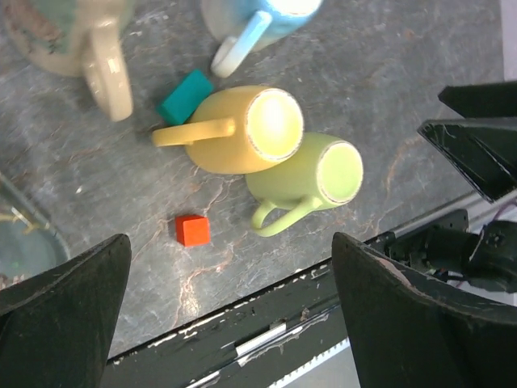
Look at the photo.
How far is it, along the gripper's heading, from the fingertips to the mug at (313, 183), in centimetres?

The forward offset of the mug at (313, 183) from the gripper's fingertips along the gripper's pointing direction is 11.9cm.

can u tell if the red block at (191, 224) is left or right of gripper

Relative to the gripper, the red block at (191, 224) is on the left.

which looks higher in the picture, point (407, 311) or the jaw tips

The jaw tips are higher in the picture.

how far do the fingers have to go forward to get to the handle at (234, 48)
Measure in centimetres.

Ignoring sideways offset, the handle at (234, 48) is ahead of the fingertips along the gripper's pointing direction by 20.8cm.

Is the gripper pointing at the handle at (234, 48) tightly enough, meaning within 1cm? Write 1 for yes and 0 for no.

0

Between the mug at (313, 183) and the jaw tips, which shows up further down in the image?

In the image, the jaw tips appear further down.

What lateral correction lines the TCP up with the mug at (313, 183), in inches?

The left/right gap between the gripper fingers and the mug at (313, 183) measures 2.8in right.

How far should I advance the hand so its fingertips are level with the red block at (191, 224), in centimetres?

Measured along the approach axis, the fingertips are short of the red block at (191, 224) by 10.8cm.

